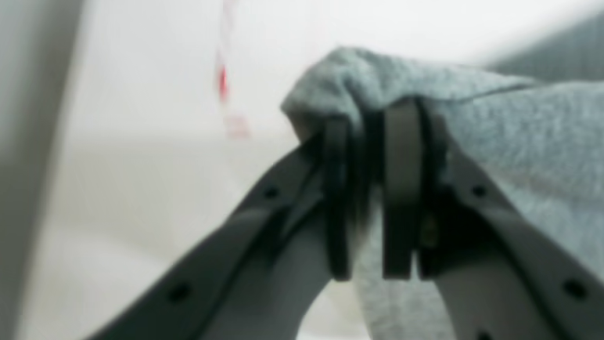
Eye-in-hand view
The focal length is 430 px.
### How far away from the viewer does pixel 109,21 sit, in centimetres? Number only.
46.3

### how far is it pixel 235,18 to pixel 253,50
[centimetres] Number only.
4.4

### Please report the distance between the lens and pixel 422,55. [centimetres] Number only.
33.0

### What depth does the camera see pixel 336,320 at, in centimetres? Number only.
30.0

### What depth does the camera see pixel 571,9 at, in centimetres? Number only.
29.5

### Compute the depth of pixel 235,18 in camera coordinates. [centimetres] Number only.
41.2

